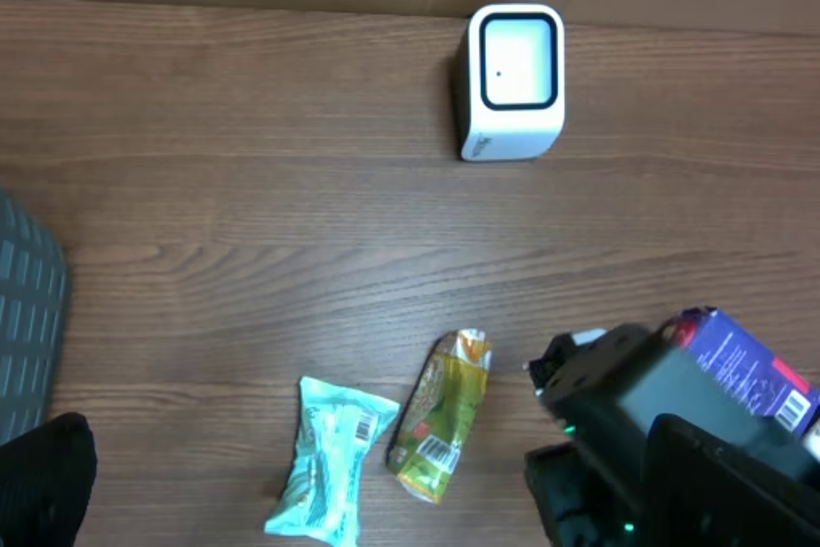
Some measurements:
What lateral offset do the fingertips have to make up to be aligned with the green snack packet seen at [441, 414]?
Answer: 2.6 in to the right
Please say distance from gripper finger tip until the white barcode scanner seen at [513, 82].
Answer: 17.4 in
Along the approach direction, how far must the gripper still advance to reach the teal packet seen at [323, 481]?
Answer: 8.8 in
The teal packet seen at [323, 481], left or right of the fingertips, and how much?
Answer: 1.2 in to the left
To aim at the teal packet seen at [323, 481], must I shift up or down in what my camera sees?
Answer: Down
